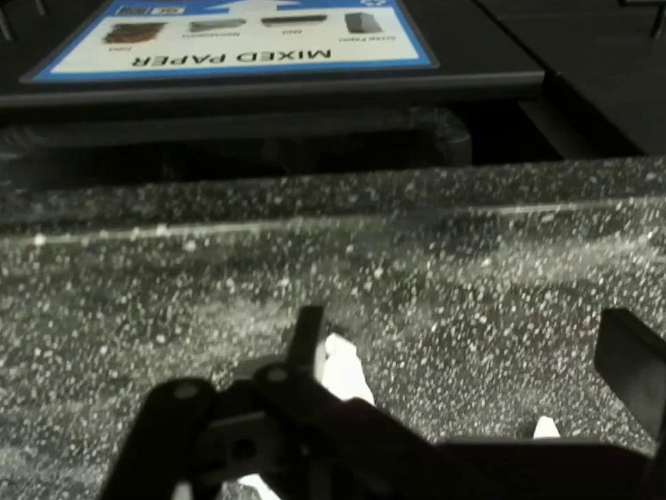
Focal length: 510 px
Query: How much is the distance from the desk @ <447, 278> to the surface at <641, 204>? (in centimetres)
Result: Around 8.7 centimeters
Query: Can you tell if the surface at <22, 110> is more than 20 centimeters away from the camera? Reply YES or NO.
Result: YES
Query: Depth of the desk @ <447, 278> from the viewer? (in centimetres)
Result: Around 22.7 centimeters
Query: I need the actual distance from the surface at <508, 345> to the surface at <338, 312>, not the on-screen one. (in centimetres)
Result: Around 9.4 centimeters
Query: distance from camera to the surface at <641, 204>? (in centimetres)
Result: Around 20.6 centimeters
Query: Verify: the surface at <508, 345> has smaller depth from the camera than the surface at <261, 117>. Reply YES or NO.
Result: YES
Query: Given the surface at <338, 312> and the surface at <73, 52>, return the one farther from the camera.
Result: The surface at <73, 52>
